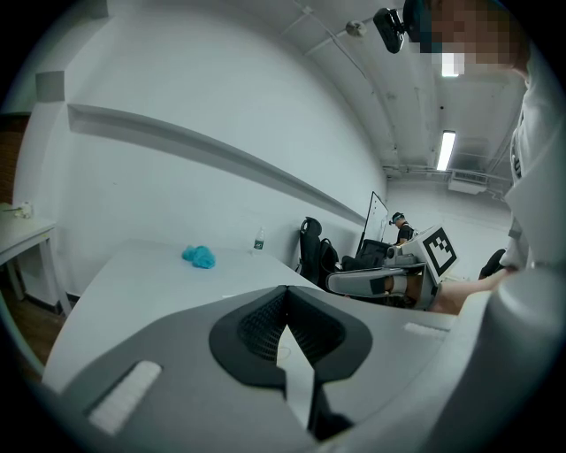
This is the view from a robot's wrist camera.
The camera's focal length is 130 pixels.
Q1. I need to know if pixel (266, 173) is closer than 170 centimetres to the camera.
A1. yep

Q2. I need to know if pixel (329, 245) is closer than 80 centimetres to the camera.
A2. nope

Q3. I need to know if pixel (170, 159) is closer than 50 centimetres to the camera.
A3. nope

Q4. I need to know if pixel (179, 147) is closer than 40 centimetres to the camera.
A4. nope

Q5. I need to know if pixel (216, 134) is closer than 200 centimetres to the camera.
A5. yep

Q6. I need to know if pixel (222, 277) is closer than 41 centimetres to the camera.
A6. nope

Q7. Guess how far pixel (303, 117) is from the lens. A rough figure will do. Say it as you would aloud.
A7. one hundred fifteen centimetres

Q8. What's the spatial distance between pixel (266, 173) and pixel (216, 134)? A rough figure will do. Say it as you would aloud.
A8. fifty-six centimetres

